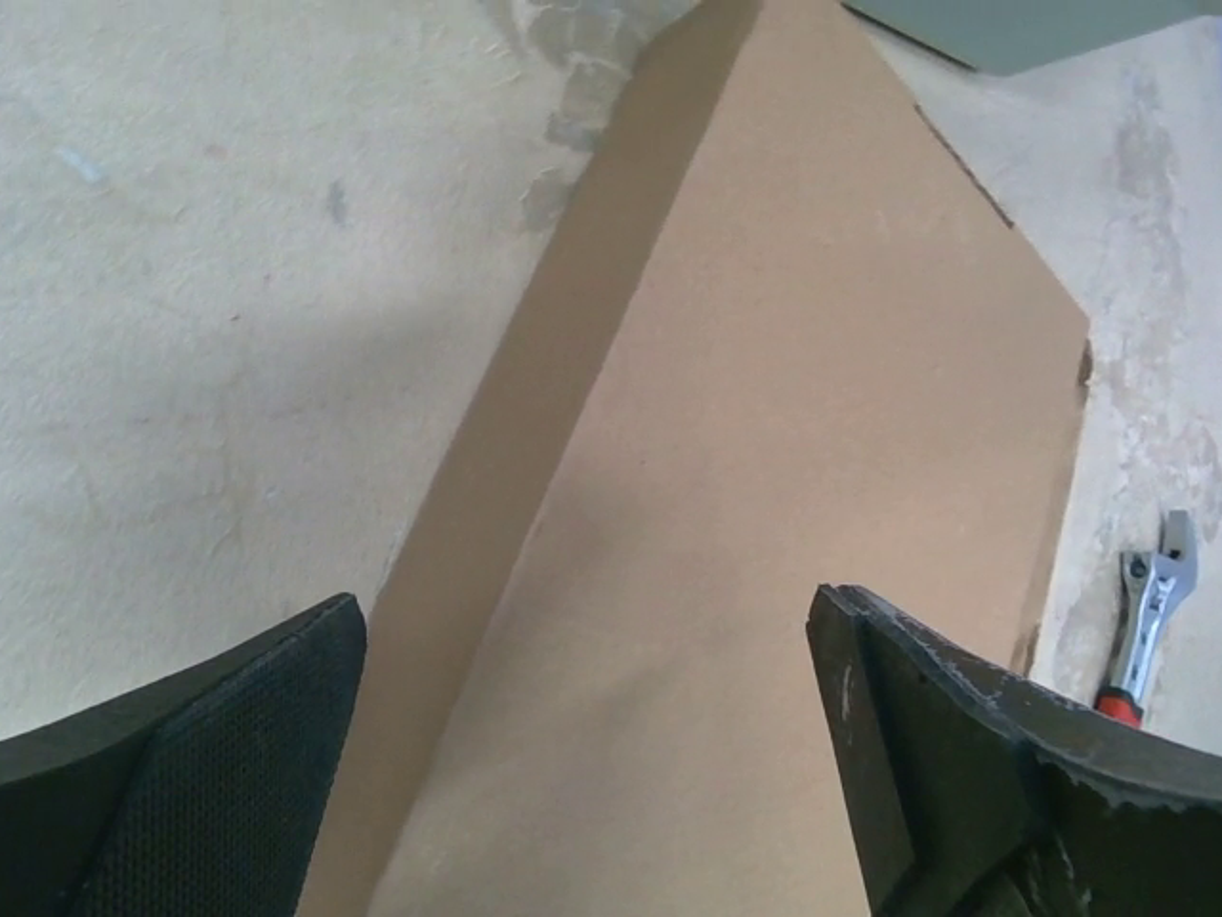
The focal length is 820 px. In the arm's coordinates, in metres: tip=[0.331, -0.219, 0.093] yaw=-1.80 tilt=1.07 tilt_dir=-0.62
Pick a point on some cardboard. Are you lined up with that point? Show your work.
Cardboard: at (776, 411)
Where the gripper would land, going straight down: (549, 595)
Gap right in the picture ~ 0.063 m
Gap up in the picture ~ 0.043 m
Picture right, in the arm's axes = (cos(yaw), sin(yaw)) = (cos(-1.80), sin(-1.80)) = (-0.227, -0.974)
Picture up, in the arm's axes = (-sin(yaw), cos(yaw)) = (0.974, -0.227)
Move = gap right * picture right + gap up * picture up = 0.063 * (-0.227, -0.974) + 0.043 * (0.974, -0.227) = (0.028, -0.071) m
New position = tip + move = (0.331, -0.219) + (0.028, -0.071) = (0.359, -0.290) m
Distance to move = sqrt(0.028**2 + (-0.071)**2) = 0.076 m
Lined up (within 0.02 m)? 0.076 >= 0.02, so no
